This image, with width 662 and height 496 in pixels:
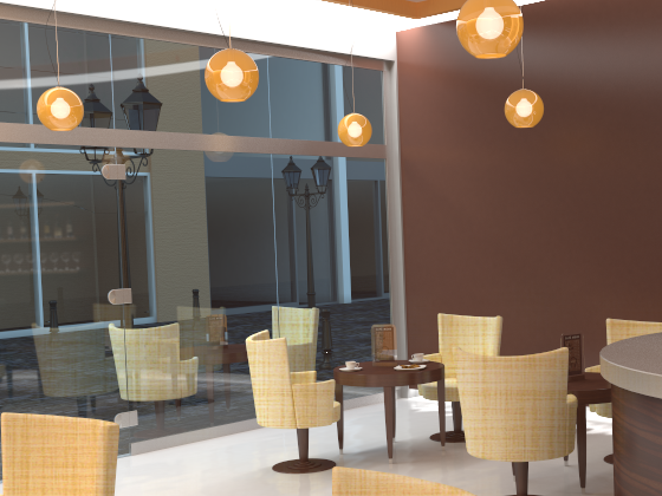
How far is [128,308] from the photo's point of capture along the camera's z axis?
8662mm

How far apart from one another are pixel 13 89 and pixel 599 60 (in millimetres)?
4805

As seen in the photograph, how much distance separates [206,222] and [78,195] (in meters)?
1.24

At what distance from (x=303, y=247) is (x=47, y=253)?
262cm

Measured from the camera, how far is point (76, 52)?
8392 millimetres

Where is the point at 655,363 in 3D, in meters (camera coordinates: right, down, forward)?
(1.46, 0.52, 4.61)

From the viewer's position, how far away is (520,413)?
6060mm

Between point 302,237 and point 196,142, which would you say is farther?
point 302,237

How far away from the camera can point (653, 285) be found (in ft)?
28.4

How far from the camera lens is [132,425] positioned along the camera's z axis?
8.66 m

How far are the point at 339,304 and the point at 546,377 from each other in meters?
4.45

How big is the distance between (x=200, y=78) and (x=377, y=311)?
3.03m

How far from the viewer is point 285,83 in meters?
9.89

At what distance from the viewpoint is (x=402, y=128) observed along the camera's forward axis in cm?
1083

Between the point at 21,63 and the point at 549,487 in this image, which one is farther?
the point at 21,63

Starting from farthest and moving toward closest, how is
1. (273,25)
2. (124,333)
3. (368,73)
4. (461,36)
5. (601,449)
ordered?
(368,73)
(273,25)
(124,333)
(601,449)
(461,36)

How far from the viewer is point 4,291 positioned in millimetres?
7940

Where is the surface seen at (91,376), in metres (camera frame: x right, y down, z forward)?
(-1.87, 1.01, 8.42)

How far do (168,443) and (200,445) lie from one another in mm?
263

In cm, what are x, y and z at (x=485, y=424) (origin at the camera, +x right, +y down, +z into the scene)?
(92, 105, 617)

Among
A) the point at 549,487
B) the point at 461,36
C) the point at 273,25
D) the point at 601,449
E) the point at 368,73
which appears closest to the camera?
the point at 461,36

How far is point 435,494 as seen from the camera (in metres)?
3.03

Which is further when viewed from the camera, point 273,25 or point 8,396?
point 273,25
